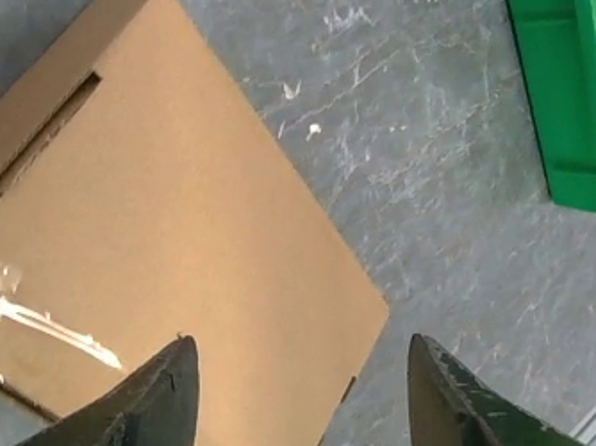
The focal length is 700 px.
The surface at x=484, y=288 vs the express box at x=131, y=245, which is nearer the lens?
express box at x=131, y=245
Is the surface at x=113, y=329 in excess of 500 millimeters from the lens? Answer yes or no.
no
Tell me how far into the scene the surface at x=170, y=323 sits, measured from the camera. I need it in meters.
0.252
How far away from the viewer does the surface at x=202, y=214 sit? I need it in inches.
10.1
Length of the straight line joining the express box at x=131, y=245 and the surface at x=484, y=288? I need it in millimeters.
328
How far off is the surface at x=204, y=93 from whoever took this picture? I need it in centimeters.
25.0
